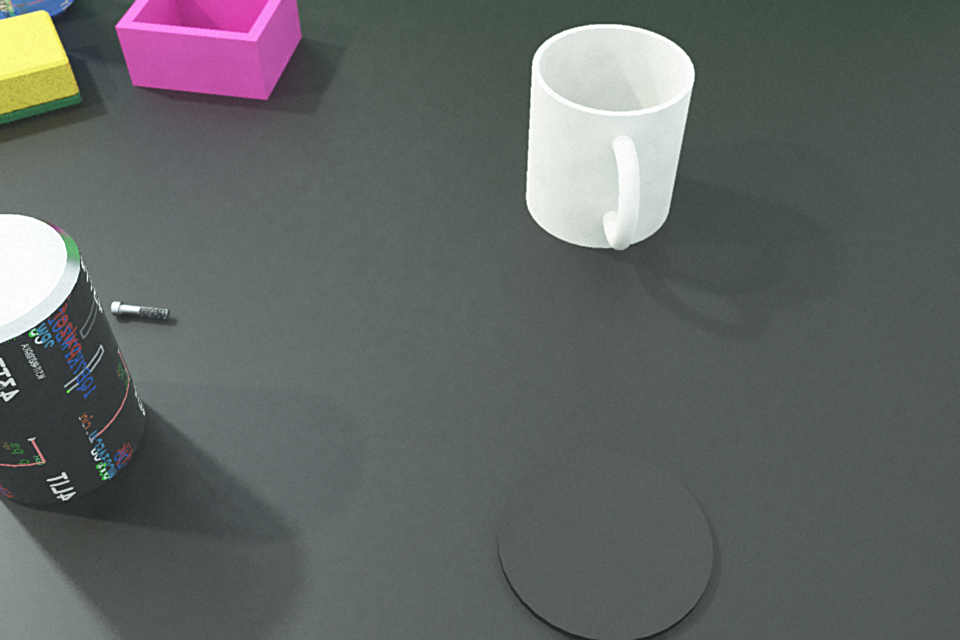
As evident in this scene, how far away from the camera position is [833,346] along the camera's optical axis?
49.6 cm

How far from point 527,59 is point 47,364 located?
0.41m

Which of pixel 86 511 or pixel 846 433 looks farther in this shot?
pixel 846 433

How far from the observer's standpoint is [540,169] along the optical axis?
53.1cm

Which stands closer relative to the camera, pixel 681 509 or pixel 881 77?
pixel 681 509

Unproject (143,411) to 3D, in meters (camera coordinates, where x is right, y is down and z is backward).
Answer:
(-0.157, 0.043, -0.459)

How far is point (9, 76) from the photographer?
602 millimetres

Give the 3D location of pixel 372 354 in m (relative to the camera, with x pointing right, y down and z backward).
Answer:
(-0.054, 0.017, -0.492)

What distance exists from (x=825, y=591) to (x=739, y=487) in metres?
0.06

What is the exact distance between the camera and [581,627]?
39.1cm

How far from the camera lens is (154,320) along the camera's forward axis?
0.51m

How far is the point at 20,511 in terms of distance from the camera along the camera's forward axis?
43.1cm

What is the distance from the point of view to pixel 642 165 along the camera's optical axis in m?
0.51

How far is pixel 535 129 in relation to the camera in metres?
0.52

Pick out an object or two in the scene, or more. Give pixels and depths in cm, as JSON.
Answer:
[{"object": "bolt", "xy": [138, 310], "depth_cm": 50.4}, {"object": "tray", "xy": [210, 50], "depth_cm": 61.8}]

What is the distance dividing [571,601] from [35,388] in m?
0.23

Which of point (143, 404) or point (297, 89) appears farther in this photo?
point (297, 89)

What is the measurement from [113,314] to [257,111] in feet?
0.61
